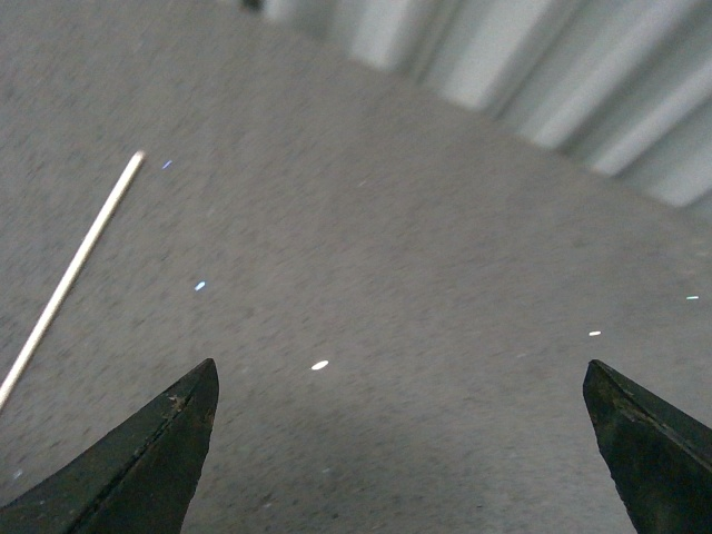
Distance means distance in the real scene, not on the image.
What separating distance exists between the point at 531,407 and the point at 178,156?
368 mm

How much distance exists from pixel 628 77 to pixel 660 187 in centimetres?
20.7

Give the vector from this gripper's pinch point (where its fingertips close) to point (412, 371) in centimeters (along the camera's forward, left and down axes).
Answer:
(24.9, -3.6, 5.5)

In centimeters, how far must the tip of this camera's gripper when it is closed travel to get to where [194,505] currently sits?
22.0

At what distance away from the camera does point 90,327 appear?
288 millimetres

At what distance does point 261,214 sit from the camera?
1.243ft

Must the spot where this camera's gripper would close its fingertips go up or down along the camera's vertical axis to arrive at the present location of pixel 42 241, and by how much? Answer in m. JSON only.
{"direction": "up", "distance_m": 0.044}

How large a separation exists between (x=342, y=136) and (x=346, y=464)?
1.048 feet

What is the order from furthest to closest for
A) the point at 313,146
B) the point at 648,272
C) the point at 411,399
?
the point at 648,272 → the point at 313,146 → the point at 411,399

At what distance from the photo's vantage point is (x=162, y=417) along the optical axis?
77 millimetres

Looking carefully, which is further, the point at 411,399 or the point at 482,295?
the point at 482,295

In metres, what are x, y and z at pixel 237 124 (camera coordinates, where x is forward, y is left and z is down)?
(0.424, 0.114, -0.142)

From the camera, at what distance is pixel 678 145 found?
1.931 feet

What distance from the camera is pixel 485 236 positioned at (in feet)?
1.504

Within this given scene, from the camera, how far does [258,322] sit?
0.328 meters

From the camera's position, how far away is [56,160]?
34.1 cm

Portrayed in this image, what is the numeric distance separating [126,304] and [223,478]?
13.4 cm

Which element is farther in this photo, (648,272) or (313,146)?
(648,272)

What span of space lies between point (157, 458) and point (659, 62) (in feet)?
2.134

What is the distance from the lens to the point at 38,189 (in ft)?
1.065

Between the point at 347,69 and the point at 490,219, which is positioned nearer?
the point at 490,219

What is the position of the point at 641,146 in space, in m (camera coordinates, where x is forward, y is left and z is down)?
(0.570, -0.370, -0.164)

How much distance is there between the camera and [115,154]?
0.362 meters

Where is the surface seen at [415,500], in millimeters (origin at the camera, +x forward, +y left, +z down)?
(300, -40, 155)

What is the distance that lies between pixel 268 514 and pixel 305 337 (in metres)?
0.119

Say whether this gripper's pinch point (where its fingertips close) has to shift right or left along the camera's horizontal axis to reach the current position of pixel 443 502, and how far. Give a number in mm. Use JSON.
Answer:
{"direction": "right", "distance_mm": 52}

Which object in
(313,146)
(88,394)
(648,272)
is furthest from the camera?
(648,272)
